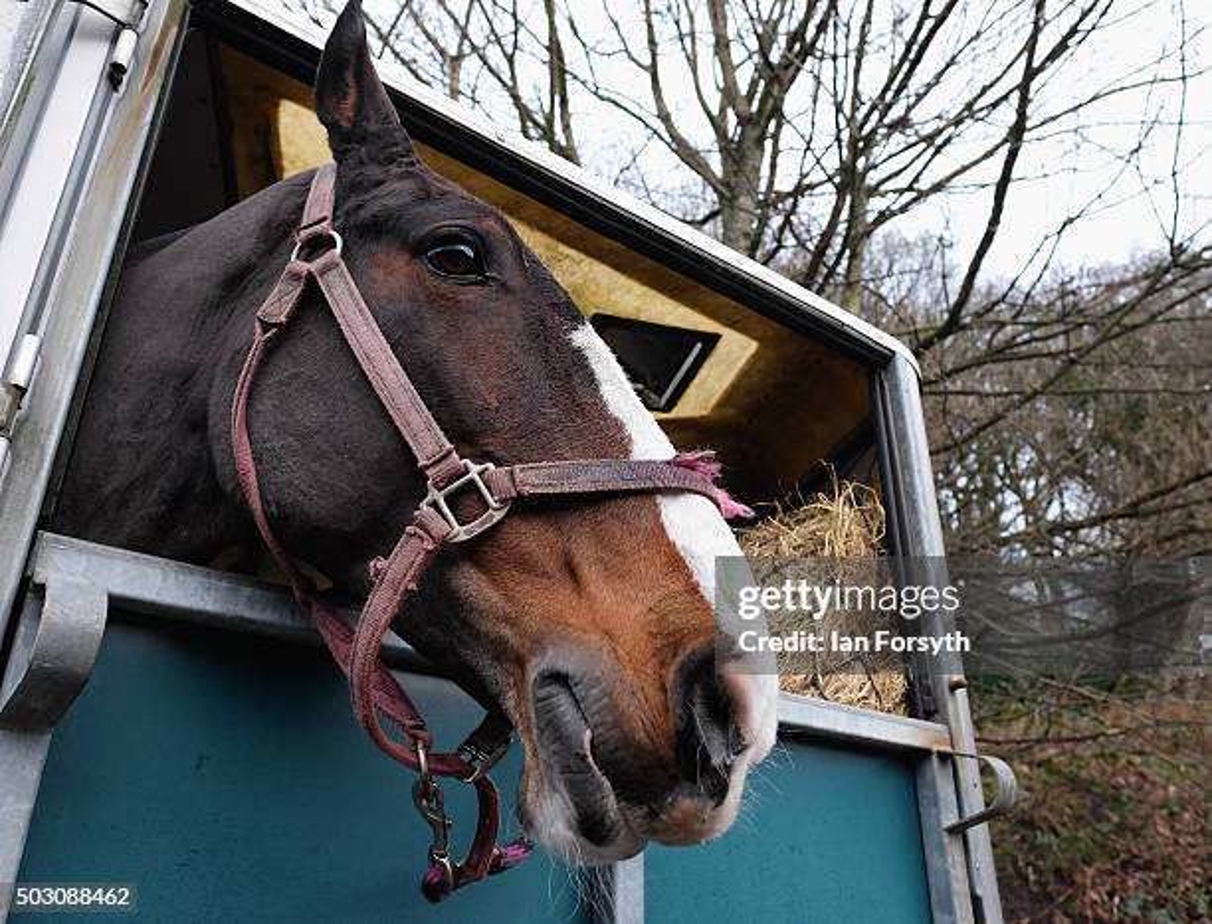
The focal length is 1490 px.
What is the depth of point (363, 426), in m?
1.205
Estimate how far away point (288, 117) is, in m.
1.873
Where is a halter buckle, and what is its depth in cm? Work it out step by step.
Pixel: (484, 493)
Endpoints: (444, 519), (494, 467)
Apparent span = √((494 − 444)² + (519 − 467)²) = 72 px
Physical span ≈ 5.4 cm
Depth = focal length × physical span / apparent span = 1490 × 5.4 / 72 = 111.8 cm
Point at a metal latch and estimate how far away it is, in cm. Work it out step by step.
Pixel: (999, 794)
Endpoints: (979, 824), (997, 758)
Apparent span = √((997 − 979)² + (824 − 758)²) = 68 px
Physical span ≈ 7.2 cm
Depth = focal length × physical span / apparent span = 1490 × 7.2 / 68 = 157.8 cm
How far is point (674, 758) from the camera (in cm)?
104.1
